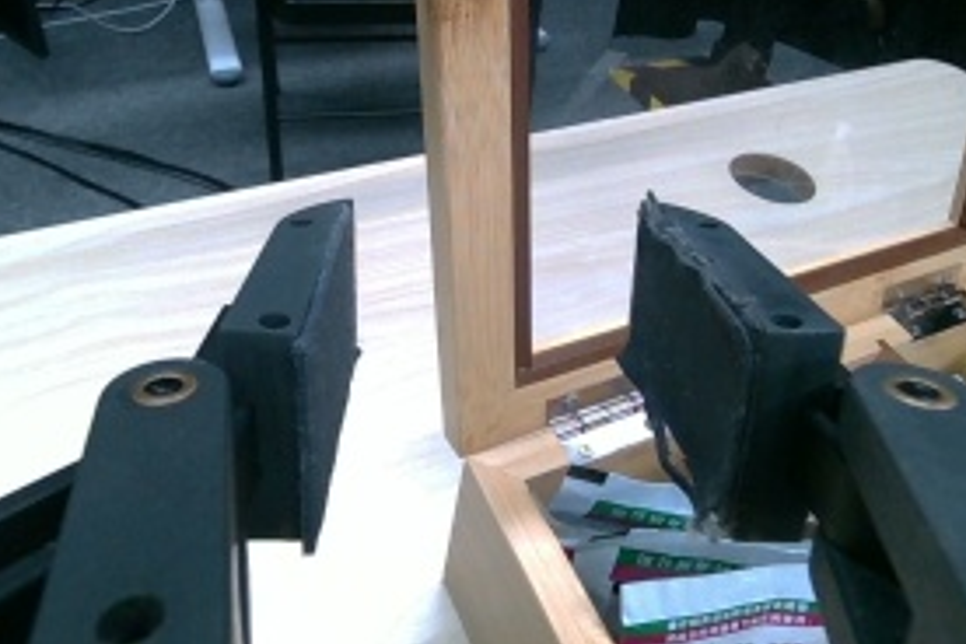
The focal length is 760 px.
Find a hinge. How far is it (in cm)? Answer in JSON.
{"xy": [925, 302], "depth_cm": 26.8}
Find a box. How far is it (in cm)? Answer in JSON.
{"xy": [915, 152], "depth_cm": 25.6}
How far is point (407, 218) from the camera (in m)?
0.399
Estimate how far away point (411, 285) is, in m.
0.362
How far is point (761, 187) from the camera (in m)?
0.232
